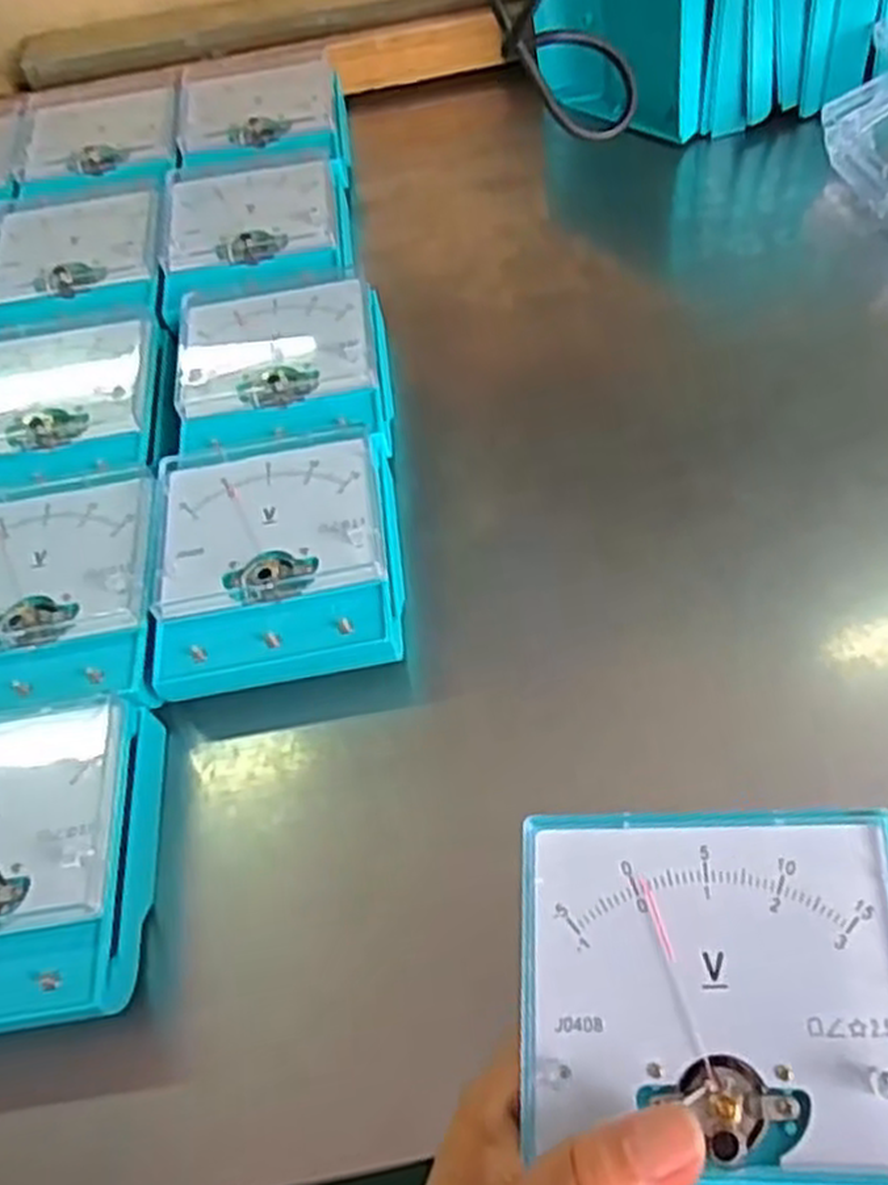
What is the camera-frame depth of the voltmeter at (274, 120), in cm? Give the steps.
Edge pixels: (179, 114), (344, 111)
Real size across the view ≈ 10.6 cm
Apparent size = √((344 - 179)² + (114 - 111)²) = 165 px
Focal length ≈ 910 px
Distance = focal length × real size / apparent size = 910 × 10.6 / 165 = 58.5 cm
